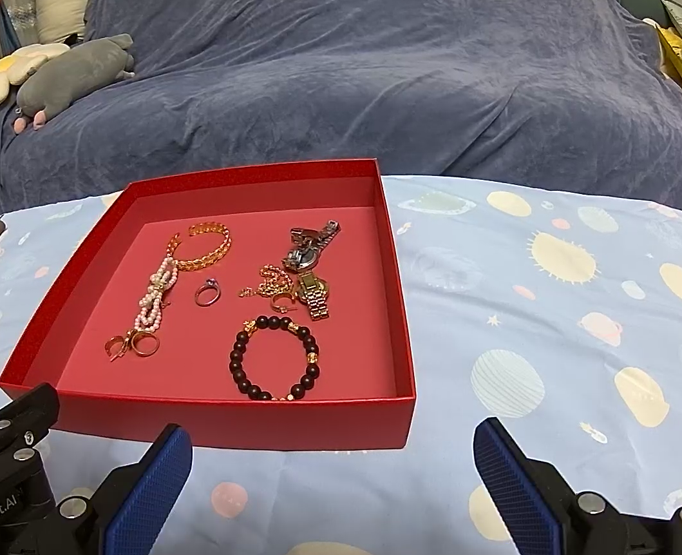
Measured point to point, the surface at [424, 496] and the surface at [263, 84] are 0.847 meters apart.
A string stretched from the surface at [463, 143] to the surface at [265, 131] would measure 0.412 meters.
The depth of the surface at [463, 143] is 0.768 meters.
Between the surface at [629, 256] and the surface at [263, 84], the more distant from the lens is the surface at [263, 84].
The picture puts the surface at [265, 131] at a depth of 0.794 meters.
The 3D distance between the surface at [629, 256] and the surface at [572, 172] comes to 0.555 meters.
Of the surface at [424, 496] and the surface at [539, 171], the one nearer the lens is the surface at [424, 496].
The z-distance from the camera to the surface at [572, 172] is 0.758 meters.
